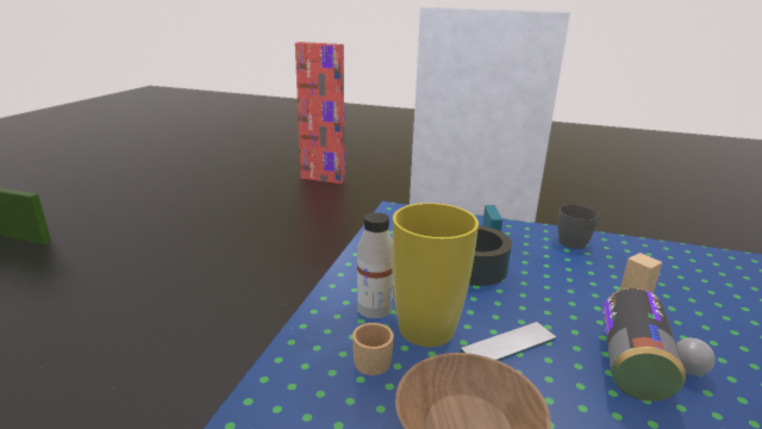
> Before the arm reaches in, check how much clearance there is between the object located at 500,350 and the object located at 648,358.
55 mm.
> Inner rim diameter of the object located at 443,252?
88 mm.
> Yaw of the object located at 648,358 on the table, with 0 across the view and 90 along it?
71°.
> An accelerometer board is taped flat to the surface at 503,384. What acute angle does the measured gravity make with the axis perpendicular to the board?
46°.
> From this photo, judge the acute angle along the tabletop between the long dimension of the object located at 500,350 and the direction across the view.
27°.
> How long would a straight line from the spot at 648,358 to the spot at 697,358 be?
85 mm.
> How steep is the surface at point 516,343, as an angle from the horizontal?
1°.
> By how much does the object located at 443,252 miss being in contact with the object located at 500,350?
18 mm.
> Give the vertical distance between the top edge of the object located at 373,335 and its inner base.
35 mm.
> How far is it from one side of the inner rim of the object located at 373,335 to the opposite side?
38 mm.
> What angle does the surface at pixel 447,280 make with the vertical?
3°.
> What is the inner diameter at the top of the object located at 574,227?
59 mm.
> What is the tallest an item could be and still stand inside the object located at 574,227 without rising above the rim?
54 mm.
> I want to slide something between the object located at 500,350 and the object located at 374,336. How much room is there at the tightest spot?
84 mm.
